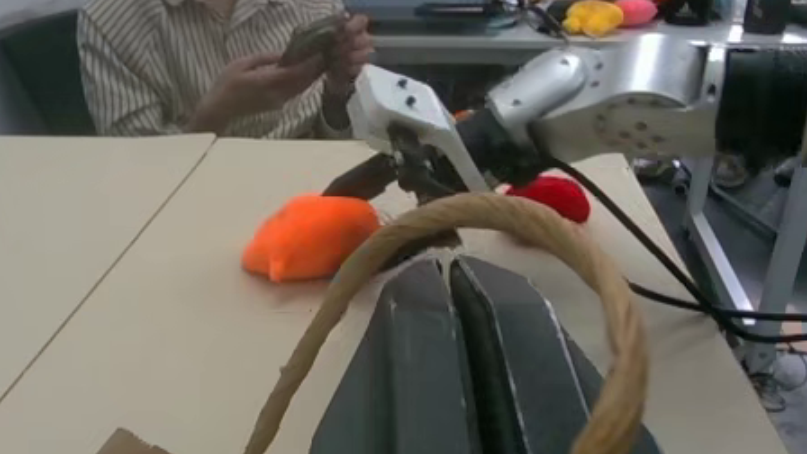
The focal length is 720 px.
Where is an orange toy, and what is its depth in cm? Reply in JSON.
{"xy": [316, 233], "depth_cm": 49.0}
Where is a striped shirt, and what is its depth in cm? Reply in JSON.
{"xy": [155, 45], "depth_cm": 92.1}
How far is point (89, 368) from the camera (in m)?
0.429
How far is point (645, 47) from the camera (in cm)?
38.9
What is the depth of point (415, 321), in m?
0.073
